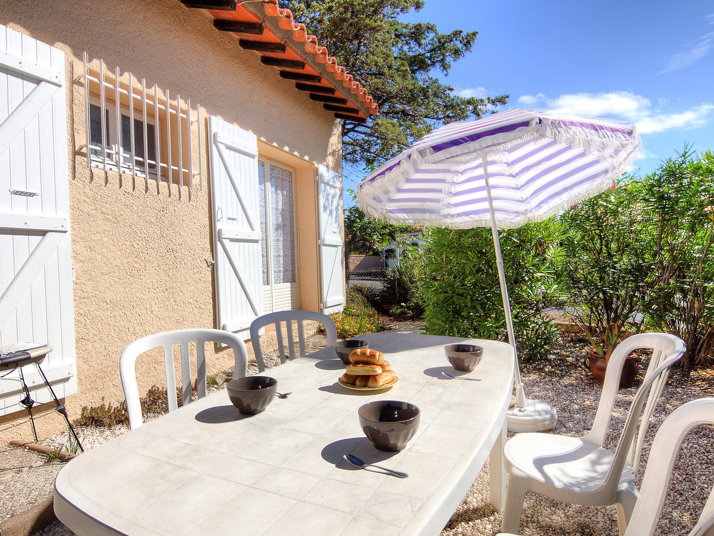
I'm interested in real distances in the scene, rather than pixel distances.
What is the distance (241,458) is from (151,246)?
2979mm

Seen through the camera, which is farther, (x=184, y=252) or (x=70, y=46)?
(x=184, y=252)

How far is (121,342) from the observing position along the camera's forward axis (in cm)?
334

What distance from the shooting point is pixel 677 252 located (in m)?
4.27

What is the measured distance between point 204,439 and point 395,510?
24.0 inches

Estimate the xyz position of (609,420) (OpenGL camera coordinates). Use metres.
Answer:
(1.08, -0.65, -1.91)

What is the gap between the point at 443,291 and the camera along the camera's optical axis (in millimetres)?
4979

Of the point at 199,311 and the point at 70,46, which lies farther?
the point at 199,311

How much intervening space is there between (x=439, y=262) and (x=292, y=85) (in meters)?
2.98

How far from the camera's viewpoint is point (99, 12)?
3205 millimetres

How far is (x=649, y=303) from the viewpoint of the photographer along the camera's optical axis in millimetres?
4384

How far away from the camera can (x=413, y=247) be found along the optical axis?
737 centimetres

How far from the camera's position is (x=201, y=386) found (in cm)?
206

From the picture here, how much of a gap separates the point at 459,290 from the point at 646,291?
1.81 m

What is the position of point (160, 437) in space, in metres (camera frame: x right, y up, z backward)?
(-0.55, -0.48, -1.21)

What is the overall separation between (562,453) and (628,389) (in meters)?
2.70

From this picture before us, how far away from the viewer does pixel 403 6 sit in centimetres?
924

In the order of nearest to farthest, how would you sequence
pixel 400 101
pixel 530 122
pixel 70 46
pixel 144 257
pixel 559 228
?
1. pixel 530 122
2. pixel 70 46
3. pixel 144 257
4. pixel 559 228
5. pixel 400 101

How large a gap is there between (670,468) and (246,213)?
13.7 ft

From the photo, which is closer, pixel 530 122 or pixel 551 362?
pixel 530 122

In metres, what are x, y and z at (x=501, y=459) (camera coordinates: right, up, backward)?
(0.70, -0.93, -2.15)

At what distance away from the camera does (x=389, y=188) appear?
9.20ft

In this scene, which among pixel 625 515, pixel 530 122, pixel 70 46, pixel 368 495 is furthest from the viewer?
pixel 70 46
